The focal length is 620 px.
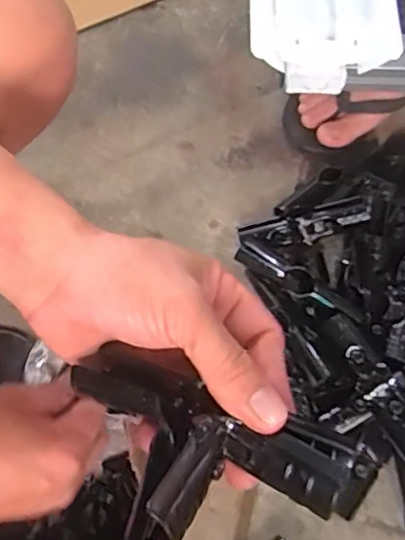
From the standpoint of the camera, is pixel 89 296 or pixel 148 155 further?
pixel 148 155

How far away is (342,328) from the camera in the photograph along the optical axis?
0.610 m

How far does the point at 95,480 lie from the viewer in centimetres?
59.4

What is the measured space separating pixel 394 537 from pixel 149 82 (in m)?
0.536

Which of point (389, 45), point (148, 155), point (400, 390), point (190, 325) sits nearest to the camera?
point (190, 325)

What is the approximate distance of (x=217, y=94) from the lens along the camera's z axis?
0.739 m

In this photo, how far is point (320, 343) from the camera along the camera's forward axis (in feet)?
1.995

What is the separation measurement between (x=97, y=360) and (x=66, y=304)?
40mm

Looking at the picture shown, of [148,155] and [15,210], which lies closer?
[15,210]

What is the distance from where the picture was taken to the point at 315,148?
0.710 m

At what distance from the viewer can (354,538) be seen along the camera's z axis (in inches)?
24.07

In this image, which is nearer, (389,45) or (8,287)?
(8,287)

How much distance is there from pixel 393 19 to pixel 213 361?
373 millimetres

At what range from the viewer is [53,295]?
301 millimetres

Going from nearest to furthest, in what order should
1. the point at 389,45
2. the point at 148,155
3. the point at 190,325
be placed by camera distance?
the point at 190,325, the point at 389,45, the point at 148,155

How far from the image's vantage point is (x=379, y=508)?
620 mm

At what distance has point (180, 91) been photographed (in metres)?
0.736

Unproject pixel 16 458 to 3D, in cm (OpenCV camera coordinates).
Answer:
(-10.9, 10.8, 37.2)

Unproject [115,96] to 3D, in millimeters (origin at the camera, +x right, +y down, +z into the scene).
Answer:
(-105, -212, 730)

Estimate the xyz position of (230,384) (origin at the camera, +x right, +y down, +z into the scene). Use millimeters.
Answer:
(12, 51, 297)

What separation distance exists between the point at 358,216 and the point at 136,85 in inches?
12.11

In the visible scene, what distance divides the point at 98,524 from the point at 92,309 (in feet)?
1.165

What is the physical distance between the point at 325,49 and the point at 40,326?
0.360 m
